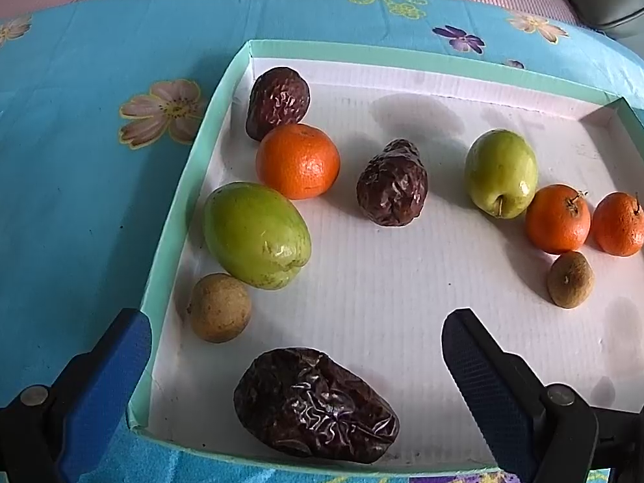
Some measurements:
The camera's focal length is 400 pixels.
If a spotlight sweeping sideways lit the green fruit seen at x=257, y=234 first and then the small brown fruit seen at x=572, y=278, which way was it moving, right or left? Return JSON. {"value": "right"}
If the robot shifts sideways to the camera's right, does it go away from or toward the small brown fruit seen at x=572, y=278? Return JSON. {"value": "toward"}
